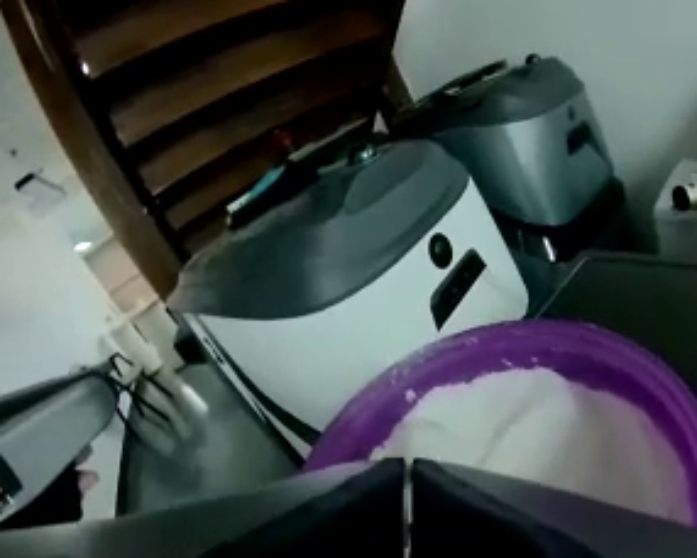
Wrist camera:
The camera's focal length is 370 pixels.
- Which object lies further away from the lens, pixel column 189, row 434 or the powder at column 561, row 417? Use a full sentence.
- Between pixel column 189, row 434 and the powder at column 561, row 417, the object deeper in the scene is pixel column 189, row 434.
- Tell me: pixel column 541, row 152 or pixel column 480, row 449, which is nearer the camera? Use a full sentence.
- Of the two, pixel column 541, row 152 and pixel column 480, row 449, the one nearest the camera is pixel column 480, row 449.
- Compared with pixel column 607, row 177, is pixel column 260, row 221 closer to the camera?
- yes
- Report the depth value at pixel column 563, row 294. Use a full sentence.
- The z-distance from the camera to pixel column 563, row 294 is 405 mm.
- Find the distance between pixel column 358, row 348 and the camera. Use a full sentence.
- Seen from the camera, pixel column 358, row 348 lies at a depth of 473 mm.
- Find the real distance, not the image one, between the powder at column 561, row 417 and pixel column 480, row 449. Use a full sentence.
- Between the powder at column 561, row 417 and pixel column 480, row 449, the distance is 44 mm.
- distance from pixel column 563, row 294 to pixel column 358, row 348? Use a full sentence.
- Between pixel column 563, row 294 and pixel column 358, row 348, the distance is 270 mm.
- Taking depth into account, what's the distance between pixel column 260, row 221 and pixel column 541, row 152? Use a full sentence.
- A straight line from pixel column 260, row 221 to pixel column 541, row 152 would be 684 mm long.
